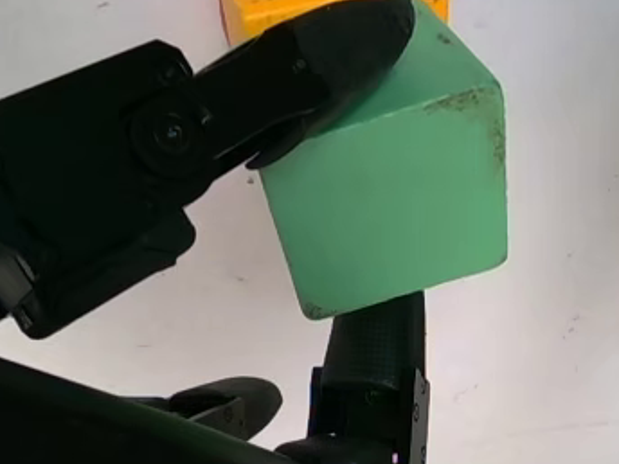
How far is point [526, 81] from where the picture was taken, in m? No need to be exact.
0.31 m

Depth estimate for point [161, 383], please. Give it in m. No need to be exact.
0.38 m

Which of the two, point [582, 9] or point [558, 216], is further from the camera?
Point [558, 216]

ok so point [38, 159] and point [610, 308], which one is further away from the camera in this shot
Point [610, 308]

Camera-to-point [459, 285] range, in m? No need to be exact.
0.38 m

